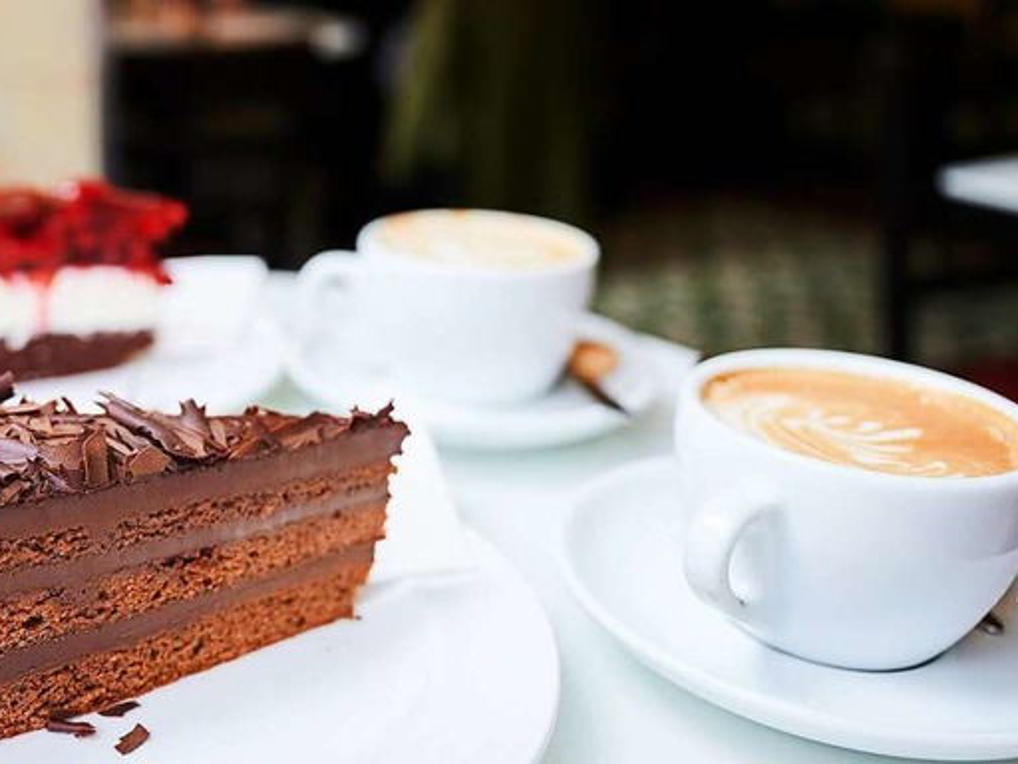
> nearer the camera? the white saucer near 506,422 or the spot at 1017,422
spot at 1017,422
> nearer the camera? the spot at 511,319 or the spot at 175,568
spot at 175,568
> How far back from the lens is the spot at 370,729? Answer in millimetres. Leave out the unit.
429
